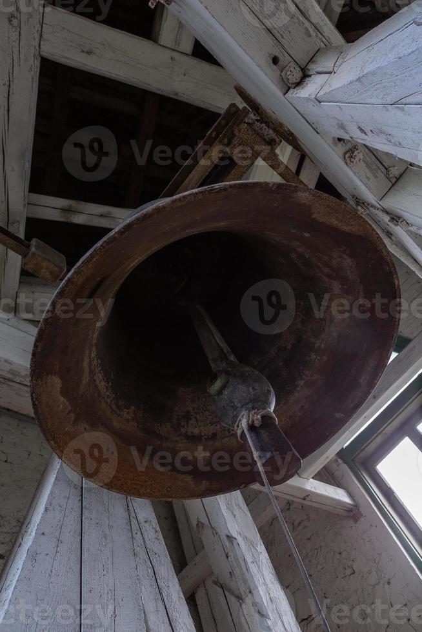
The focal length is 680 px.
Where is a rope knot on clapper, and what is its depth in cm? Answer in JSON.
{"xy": [252, 420], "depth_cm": 191.8}
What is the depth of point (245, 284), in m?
2.76
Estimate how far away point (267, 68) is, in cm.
234.0
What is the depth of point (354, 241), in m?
2.12
